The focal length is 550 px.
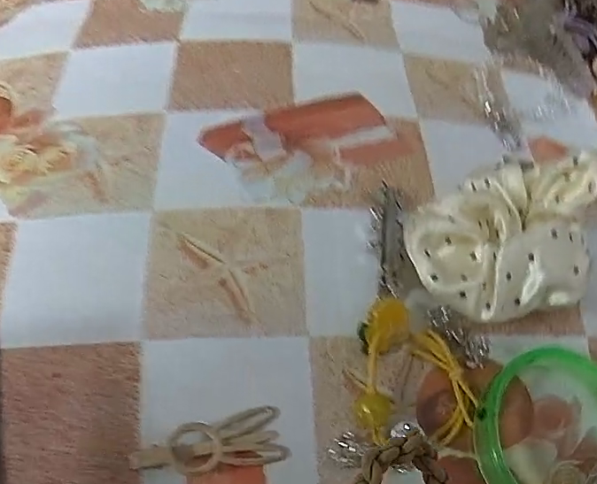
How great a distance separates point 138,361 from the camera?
0.203 meters

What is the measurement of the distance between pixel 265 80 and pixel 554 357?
205 millimetres

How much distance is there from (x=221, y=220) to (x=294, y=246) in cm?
3.4

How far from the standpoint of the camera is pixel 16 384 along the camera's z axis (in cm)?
19.3

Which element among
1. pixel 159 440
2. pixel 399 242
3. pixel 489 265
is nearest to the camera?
pixel 159 440

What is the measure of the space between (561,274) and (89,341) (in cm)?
18.9

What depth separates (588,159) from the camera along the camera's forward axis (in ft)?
0.718

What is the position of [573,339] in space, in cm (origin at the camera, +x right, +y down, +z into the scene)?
(12.8, 4.0, 22.9)

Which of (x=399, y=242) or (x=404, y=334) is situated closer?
(x=404, y=334)

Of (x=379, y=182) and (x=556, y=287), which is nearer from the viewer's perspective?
(x=556, y=287)

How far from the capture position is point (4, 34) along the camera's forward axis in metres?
0.312

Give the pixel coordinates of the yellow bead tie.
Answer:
(392, 370)

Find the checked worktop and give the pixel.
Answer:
[81,281]

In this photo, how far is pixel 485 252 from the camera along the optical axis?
0.210 m

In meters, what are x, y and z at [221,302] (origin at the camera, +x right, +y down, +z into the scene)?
(-0.031, 0.024, 0.220)

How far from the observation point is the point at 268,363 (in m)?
0.207

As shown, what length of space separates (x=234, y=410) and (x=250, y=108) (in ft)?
0.521

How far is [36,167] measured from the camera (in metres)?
0.252

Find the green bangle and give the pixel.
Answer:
(560, 441)

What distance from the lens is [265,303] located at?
0.221 meters
